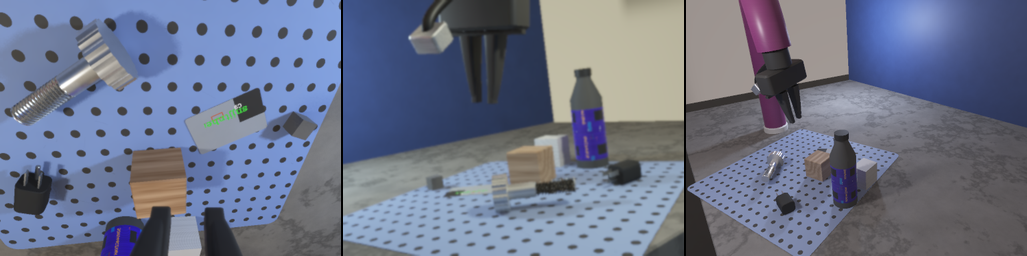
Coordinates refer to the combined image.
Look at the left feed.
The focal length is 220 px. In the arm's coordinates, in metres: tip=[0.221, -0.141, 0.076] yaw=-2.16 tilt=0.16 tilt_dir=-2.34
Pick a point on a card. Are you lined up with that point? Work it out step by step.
Card: pixel (228, 121)
Going straight down, the gripper lands at: (169, 105)
Offset right in the picture ≈ 0.066 m
Offset up in the picture ≈ -0.023 m
Picture right, in the arm's axes = (cos(yaw), sin(yaw)) = (cos(-2.16), sin(-2.16)) = (-0.556, -0.831)
Picture up, in the arm's axes = (-sin(yaw), cos(yaw)) = (0.831, -0.556)
Move = offset right · picture right + offset up · picture up = 0.066 · (-0.556, -0.831) + (-0.023) · (0.831, -0.556) = (-0.056, -0.042) m
Goal = tip + move = (0.221, -0.141) + (-0.056, -0.042) = (0.165, -0.183) m
Distance to move = √((-0.056)² + (-0.042)²) = 0.070 m
Lined up (within 0.02 m)? 0.070 ≥ 0.02, so no
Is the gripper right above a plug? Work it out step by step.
Plug: pixel (32, 192)
Going straight down, the gripper lands at: (169, 105)
Offset right in the picture ≈ -0.149 m
Offset up in the picture ≈ -0.081 m
Picture right, in the arm's axes = (cos(yaw), sin(yaw)) = (cos(-2.16), sin(-2.16)) = (-0.556, -0.831)
Picture up, in the arm's axes = (-sin(yaw), cos(yaw)) = (0.831, -0.556)
Move = offset right · picture right + offset up · picture up = -0.149 · (-0.556, -0.831) + (-0.081) · (0.831, -0.556) = (0.016, 0.169) m
Goal = tip + move = (0.221, -0.141) + (0.016, 0.169) = (0.237, 0.028) m
Distance to move = √(0.016² + 0.169²) = 0.170 m
Lined up (within 0.02 m)? 0.170 ≥ 0.02, so no
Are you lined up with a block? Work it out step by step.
Block: pixel (158, 181)
Going straight down, the gripper lands at: (169, 105)
Offset right in the picture ≈ -0.016 m
Offset up in the picture ≈ -0.055 m
Picture right, in the arm's axes = (cos(yaw), sin(yaw)) = (cos(-2.16), sin(-2.16)) = (-0.556, -0.831)
Picture up, in the arm's axes = (-sin(yaw), cos(yaw)) = (0.831, -0.556)
Move = offset right · picture right + offset up · picture up = -0.016 · (-0.556, -0.831) + (-0.055) · (0.831, -0.556) = (-0.037, 0.044) m
Goal = tip + move = (0.221, -0.141) + (-0.037, 0.044) = (0.184, -0.097) m
Distance to move = √((-0.037)² + 0.044²) = 0.057 m
Lined up (within 0.02 m)? 0.057 ≥ 0.02, so no
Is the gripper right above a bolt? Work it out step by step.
Bolt: pixel (80, 74)
Going straight down, the gripper lands at: (169, 105)
Offset right in the picture ≈ -0.067 m
Offset up in the picture ≈ 0.042 m
Picture right, in the arm's axes = (cos(yaw), sin(yaw)) = (cos(-2.16), sin(-2.16)) = (-0.556, -0.831)
Picture up, in the arm's axes = (-sin(yaw), cos(yaw)) = (0.831, -0.556)
Move = offset right · picture right + offset up · picture up = -0.067 · (-0.556, -0.831) + 0.042 · (0.831, -0.556) = (0.072, 0.032) m
Goal = tip + move = (0.221, -0.141) + (0.072, 0.032) = (0.293, -0.109) m
Distance to move = √(0.072² + 0.032²) = 0.079 m
Lined up (within 0.02 m)? 0.079 ≥ 0.02, so no
